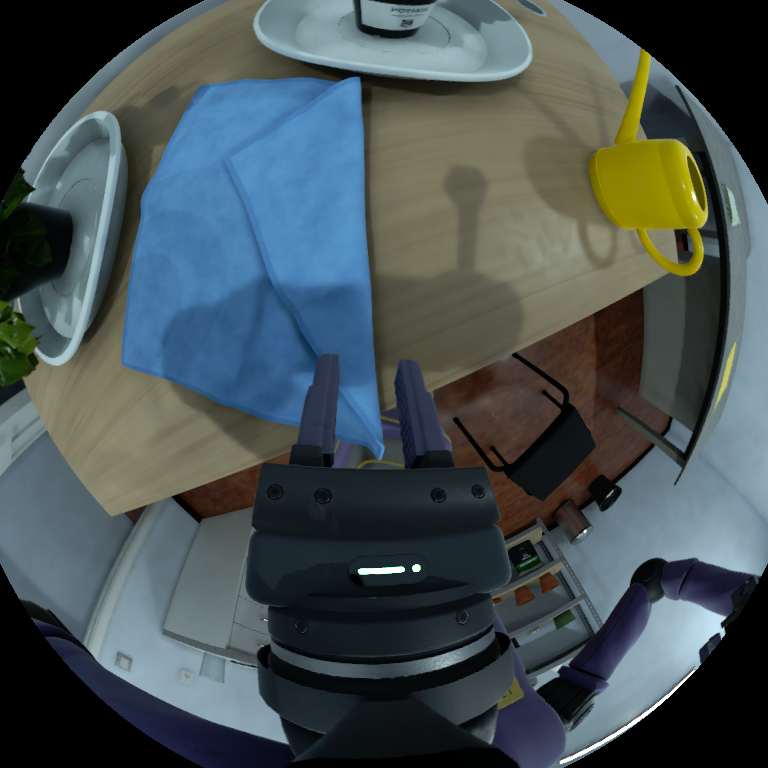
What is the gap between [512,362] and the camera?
1067mm

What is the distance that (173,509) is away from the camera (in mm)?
1093

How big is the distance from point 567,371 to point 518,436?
1.484 ft

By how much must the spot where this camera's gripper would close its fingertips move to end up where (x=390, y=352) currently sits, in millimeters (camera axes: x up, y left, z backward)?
(17, -13, -72)

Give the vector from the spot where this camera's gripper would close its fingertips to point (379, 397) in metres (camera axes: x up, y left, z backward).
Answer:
(-0.019, -0.004, -0.087)

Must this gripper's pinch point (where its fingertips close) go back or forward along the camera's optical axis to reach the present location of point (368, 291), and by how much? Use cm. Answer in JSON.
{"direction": "forward", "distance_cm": 3.6}

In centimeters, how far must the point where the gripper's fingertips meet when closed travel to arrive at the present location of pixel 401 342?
7.8

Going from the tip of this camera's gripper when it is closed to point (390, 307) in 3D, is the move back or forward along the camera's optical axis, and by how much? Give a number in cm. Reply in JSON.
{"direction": "forward", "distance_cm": 5.8}

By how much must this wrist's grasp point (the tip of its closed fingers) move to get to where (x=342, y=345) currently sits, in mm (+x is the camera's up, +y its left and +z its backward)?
(19, 21, -46)

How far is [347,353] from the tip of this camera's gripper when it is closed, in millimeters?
53

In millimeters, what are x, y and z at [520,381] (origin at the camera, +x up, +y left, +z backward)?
(12, -659, -1114)

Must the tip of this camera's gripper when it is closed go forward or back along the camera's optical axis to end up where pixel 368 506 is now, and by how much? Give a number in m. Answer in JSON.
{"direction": "back", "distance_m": 0.069}

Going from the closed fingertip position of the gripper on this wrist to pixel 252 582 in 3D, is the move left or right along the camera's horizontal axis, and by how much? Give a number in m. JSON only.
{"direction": "left", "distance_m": 0.022}

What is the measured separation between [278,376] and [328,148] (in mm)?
178

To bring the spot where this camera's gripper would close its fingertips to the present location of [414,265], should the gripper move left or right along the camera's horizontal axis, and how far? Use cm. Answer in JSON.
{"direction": "right", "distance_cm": 3.1}

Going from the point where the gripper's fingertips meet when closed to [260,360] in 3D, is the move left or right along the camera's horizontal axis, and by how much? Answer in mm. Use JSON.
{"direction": "left", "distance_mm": 87}

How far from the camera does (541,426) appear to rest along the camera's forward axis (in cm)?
125.6

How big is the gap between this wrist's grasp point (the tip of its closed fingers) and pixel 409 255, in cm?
10.2

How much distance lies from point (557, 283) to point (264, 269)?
0.255 m

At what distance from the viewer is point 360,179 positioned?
0.133m
